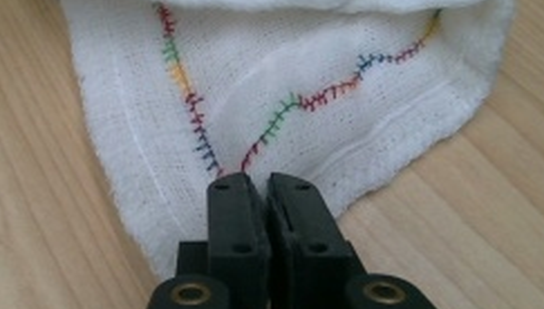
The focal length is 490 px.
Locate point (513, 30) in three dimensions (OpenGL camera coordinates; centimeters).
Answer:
(7.4, 3.8, -16.1)

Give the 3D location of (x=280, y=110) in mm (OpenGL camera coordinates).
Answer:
(2, 10, -112)

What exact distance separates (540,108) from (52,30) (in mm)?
141

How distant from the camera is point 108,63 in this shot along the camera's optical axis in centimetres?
11.7

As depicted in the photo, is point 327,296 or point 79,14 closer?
point 327,296

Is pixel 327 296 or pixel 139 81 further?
pixel 139 81

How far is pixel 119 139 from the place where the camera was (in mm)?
104

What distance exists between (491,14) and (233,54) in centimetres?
6.7

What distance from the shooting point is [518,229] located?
0.420 feet

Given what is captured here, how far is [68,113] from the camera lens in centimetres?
12.4

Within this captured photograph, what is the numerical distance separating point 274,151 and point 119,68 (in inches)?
1.70

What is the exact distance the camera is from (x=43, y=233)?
4.28 inches

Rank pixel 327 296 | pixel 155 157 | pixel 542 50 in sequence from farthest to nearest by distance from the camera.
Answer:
pixel 542 50
pixel 155 157
pixel 327 296

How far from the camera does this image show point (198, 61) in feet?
0.393

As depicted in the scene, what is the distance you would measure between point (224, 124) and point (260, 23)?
3.2cm

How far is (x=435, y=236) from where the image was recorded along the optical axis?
0.124 meters

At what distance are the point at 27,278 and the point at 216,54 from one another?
6.9 cm

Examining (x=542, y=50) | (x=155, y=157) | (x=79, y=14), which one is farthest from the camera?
(x=542, y=50)

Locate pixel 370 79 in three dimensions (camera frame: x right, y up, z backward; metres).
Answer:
(0.024, 0.019, -0.126)

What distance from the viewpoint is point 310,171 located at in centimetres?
10.9

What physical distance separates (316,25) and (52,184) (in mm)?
78

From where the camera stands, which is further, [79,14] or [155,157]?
[79,14]

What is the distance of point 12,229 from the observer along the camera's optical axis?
10.8 centimetres
